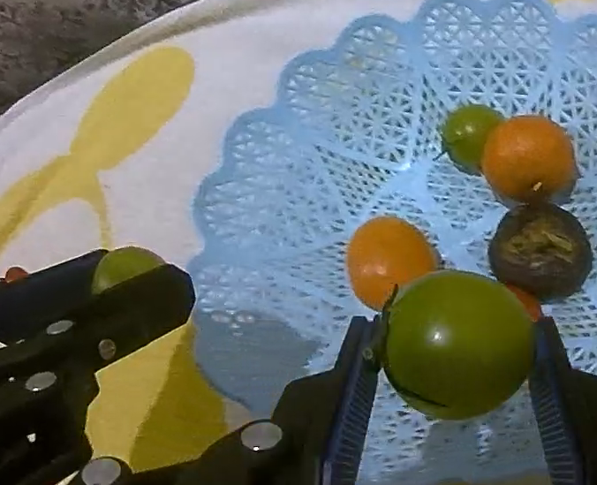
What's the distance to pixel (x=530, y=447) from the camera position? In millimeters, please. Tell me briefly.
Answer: The distance from the camera to pixel (x=530, y=447) is 144 mm.
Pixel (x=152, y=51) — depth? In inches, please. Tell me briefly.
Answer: The range from the camera to pixel (x=152, y=51) is 19.4 in.
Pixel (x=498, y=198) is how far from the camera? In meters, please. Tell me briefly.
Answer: The distance from the camera to pixel (x=498, y=198) is 0.221 m.
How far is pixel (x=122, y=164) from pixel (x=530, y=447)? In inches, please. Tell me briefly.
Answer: The actual distance between pixel (x=122, y=164) and pixel (x=530, y=447) is close to 14.3 in.
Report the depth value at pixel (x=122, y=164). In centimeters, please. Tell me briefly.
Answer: Pixel (x=122, y=164) appears at a camera distance of 41.6 cm.
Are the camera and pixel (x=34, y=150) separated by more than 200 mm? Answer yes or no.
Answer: Yes.
